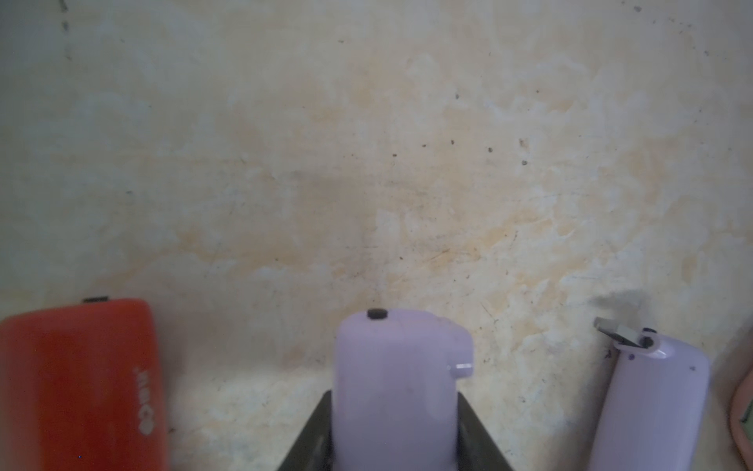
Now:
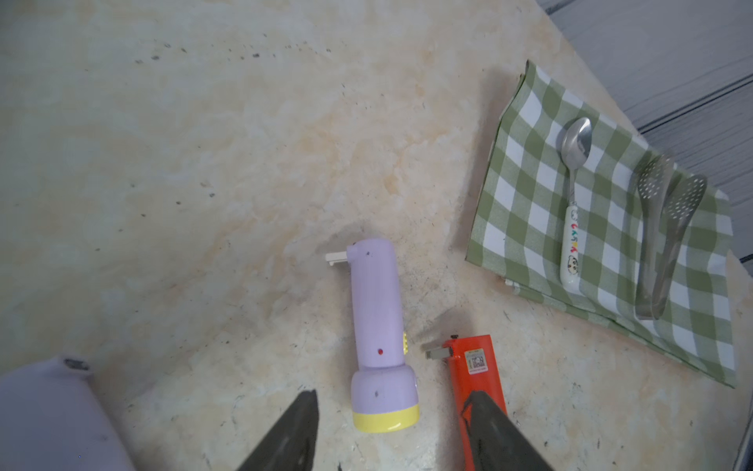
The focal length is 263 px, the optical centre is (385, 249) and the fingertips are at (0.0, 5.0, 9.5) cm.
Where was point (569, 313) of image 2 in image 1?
out of view
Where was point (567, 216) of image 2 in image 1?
out of view
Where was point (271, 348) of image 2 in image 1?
[502, 388]
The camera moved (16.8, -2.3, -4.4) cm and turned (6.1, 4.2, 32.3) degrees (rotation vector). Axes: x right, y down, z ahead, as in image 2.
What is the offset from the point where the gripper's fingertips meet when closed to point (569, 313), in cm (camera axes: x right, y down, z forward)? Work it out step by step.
Match in image 1: out of view, so can't triangulate
Depth: about 23.4 cm
Right of the camera: about 16.3 cm
Down from the camera: about 5.3 cm
From the fingertips = (right, down, depth) - fingertips = (16.3, 5.3, 23.4) - (0.0, 5.0, 9.5) = (16.3, 0.3, 13.9) cm
Between the fingers? no
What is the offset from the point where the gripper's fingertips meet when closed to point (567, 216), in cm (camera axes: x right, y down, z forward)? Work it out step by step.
Match in image 1: out of view, so can't triangulate
Depth: about 26.0 cm
Right of the camera: about 18.0 cm
Down from the camera: about -3.1 cm
From the fingertips = (right, down, depth) - fingertips = (18.0, -3.1, 26.0) - (0.0, 5.0, 9.5) = (18.0, -8.1, 16.5) cm
Between the fingers? no
